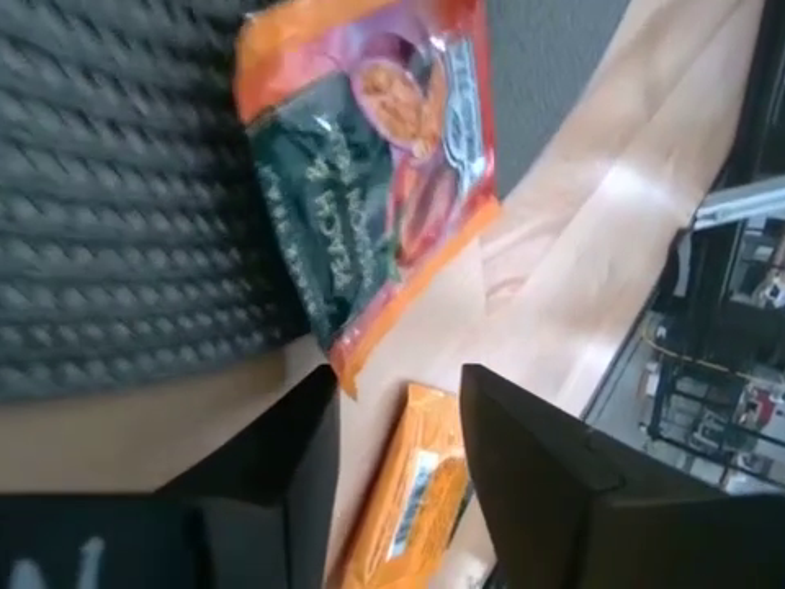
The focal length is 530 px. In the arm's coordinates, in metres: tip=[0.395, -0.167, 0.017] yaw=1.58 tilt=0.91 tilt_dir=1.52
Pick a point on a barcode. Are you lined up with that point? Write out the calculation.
Barcode: pixel (427, 458)
Going straight down, the gripper lands at: (345, 369)
Error right in the picture: about 0.032 m
Error up in the picture: about -0.043 m
Picture right, in the arm's axes = (cos(yaw), sin(yaw)) = (cos(1.58), sin(1.58)) = (-0.009, 1.000)
Picture up, in the arm's axes = (-sin(yaw), cos(yaw)) = (-1.000, -0.009)
Move = error right * picture right + error up * picture up = 0.032 * (-0.009, 1.000) + (-0.043) * (-1.000, -0.009) = (0.043, 0.032) m
Goal = tip + move = (0.395, -0.167) + (0.043, 0.032) = (0.438, -0.135) m
Length of the move = sqrt(0.043^2 + 0.032^2) = 0.054 m
Lined up (within 0.02 m)? 0.054 >= 0.02, so no
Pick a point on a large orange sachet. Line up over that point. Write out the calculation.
Large orange sachet: pixel (362, 71)
Going straight down, the gripper lands at: (345, 369)
Error right in the picture: about -0.011 m, after correcting for the viewing angle (in raw pixels, the point is right of the landing spot)
Error up in the picture: about 0.061 m
Picture right, in the arm's axes = (cos(yaw), sin(yaw)) = (cos(1.58), sin(1.58)) = (-0.009, 1.000)
Picture up, in the arm's axes = (-sin(yaw), cos(yaw)) = (-1.000, -0.009)
Move = error right * picture right + error up * picture up = -0.011 * (-0.009, 1.000) + 0.061 * (-1.000, -0.009) = (-0.061, -0.012) m
Goal = tip + move = (0.395, -0.167) + (-0.061, -0.012) = (0.334, -0.179) m
Length of the move = sqrt((-0.061)^2 + (-0.012)^2) = 0.062 m
Lined up before moving (within 0.02 m)? 0.062 >= 0.02, so no
